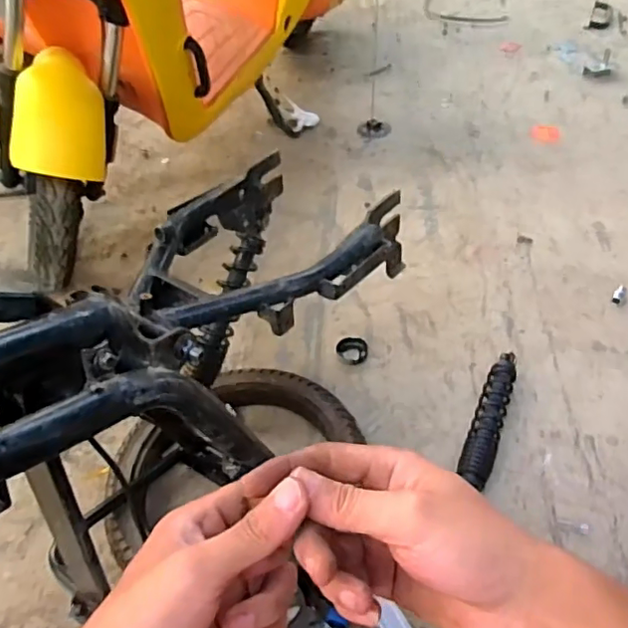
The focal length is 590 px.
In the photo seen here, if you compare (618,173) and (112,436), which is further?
(618,173)

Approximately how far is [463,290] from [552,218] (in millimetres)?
299

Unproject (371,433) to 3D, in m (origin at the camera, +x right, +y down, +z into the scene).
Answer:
(0.093, 0.190, 0.906)

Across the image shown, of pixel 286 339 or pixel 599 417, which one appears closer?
pixel 599 417

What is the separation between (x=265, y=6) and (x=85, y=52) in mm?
476

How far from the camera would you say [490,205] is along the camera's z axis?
1269 mm

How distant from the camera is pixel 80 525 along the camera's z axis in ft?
1.81

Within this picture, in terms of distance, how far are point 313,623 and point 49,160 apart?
78.6 centimetres

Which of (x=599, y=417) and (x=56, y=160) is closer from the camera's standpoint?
(x=599, y=417)

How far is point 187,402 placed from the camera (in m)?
0.48

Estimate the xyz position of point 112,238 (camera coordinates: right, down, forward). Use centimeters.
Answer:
(-41.4, -15.2, 127.7)

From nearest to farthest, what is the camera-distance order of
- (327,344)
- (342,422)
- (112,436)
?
(342,422), (112,436), (327,344)

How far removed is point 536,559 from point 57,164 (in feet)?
3.08

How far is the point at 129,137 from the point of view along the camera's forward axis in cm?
154.7

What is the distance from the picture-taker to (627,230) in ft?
3.93

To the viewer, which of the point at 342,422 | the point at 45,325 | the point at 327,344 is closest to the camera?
the point at 45,325

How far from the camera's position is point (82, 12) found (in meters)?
1.07

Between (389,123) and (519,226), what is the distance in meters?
0.50

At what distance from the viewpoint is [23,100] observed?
962 mm

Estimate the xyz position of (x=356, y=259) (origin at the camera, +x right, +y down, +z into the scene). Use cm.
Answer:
(4.8, -5.6, 63.3)

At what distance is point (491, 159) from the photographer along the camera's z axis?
138.0 cm

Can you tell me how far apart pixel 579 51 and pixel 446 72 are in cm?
41.5

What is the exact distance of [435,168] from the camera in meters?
1.36
